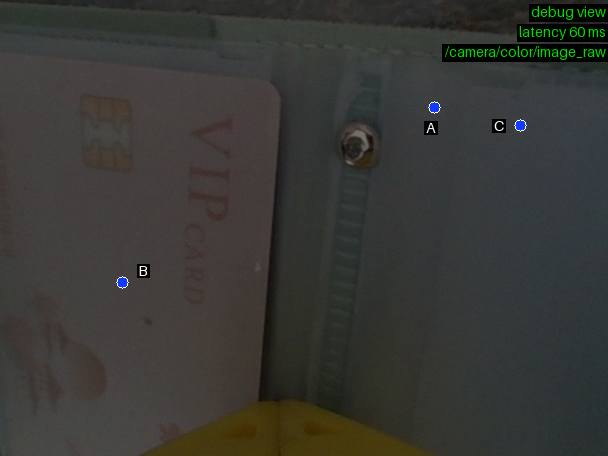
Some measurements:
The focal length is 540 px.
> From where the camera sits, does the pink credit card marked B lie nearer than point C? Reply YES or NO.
NO
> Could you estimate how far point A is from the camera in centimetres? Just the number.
7.3
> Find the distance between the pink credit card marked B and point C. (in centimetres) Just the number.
7.0
